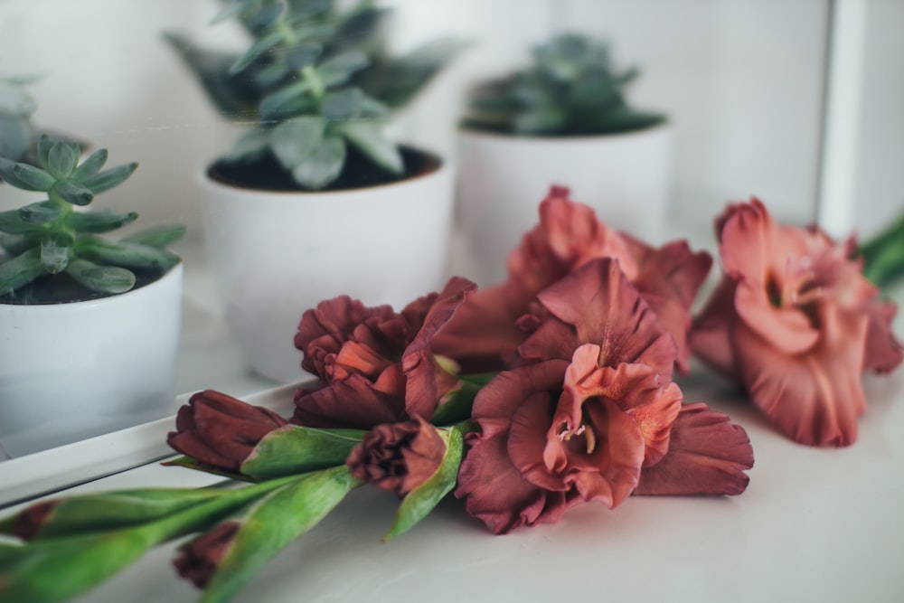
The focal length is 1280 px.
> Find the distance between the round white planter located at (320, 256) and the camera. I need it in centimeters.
around 53.0 centimeters
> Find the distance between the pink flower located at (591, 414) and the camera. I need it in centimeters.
around 46.4 centimeters
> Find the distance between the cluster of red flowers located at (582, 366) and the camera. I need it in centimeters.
around 44.9 centimeters
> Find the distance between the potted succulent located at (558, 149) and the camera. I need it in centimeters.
around 64.8 centimeters
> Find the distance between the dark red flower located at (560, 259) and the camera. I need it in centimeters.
around 52.1 centimeters
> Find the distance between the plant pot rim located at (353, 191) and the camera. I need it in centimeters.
around 52.8 centimeters
